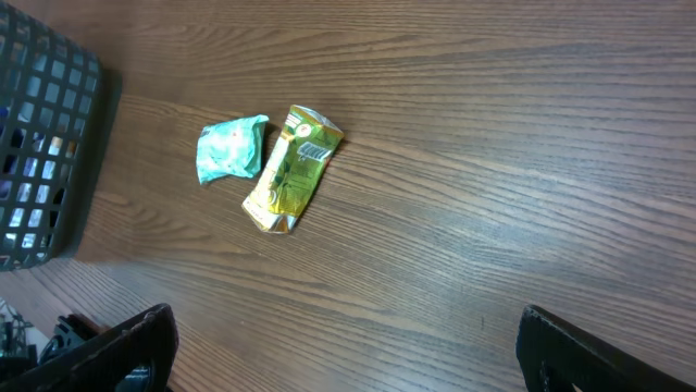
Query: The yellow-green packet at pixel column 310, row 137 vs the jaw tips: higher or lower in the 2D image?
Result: In the 2D image, the yellow-green packet at pixel column 310, row 137 appears higher than the jaw tips.
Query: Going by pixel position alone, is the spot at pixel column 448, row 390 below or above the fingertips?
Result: The spot at pixel column 448, row 390 appears below the fingertips in the frame.
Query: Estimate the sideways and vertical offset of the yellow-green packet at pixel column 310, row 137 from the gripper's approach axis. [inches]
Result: Shift 1.4 inches to the left and 1.0 inches down.
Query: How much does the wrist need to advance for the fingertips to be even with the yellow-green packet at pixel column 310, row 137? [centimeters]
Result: 27.6 centimeters forward.
